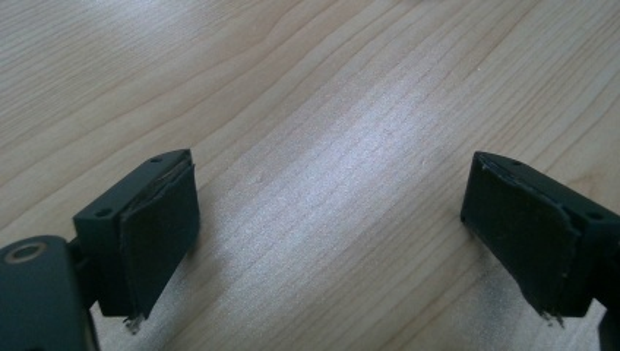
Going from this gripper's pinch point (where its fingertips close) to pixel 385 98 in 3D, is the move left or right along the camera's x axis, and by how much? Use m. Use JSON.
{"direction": "right", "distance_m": 0.019}

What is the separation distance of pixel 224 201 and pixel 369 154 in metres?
0.05

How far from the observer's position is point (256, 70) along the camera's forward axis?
0.416 feet

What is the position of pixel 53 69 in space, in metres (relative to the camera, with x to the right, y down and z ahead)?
(-0.102, -0.042, 0.125)

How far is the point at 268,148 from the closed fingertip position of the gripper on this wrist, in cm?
2.7

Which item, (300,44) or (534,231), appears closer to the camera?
(534,231)

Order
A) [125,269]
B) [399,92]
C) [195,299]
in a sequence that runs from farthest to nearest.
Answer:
1. [399,92]
2. [195,299]
3. [125,269]

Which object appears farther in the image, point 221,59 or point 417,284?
point 221,59

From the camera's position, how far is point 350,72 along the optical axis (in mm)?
128

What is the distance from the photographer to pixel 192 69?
0.13 meters

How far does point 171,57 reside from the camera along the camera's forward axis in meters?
0.13

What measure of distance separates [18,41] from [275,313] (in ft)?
0.49

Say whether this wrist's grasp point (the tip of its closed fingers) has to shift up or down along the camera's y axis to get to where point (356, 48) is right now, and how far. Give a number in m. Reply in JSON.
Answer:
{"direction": "up", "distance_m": 0.055}

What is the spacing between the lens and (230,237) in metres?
0.10

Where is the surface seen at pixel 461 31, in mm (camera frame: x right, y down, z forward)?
(66, -63, 138)

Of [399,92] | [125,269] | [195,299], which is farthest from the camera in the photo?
[399,92]

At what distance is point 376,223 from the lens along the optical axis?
103 mm

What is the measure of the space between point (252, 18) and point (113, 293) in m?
0.12

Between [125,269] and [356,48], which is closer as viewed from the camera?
[125,269]

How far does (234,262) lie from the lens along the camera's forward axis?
9.7 centimetres

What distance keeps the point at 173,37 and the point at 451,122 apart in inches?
4.64

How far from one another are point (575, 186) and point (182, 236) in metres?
0.13

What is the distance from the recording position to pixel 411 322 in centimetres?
9.2

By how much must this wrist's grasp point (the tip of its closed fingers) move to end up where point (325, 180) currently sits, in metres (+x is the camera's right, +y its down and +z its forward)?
(-0.005, 0.000, -0.003)

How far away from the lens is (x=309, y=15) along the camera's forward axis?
0.14 m

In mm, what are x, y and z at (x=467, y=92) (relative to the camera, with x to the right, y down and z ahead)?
(62, -33, 125)

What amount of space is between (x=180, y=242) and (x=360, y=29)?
112mm
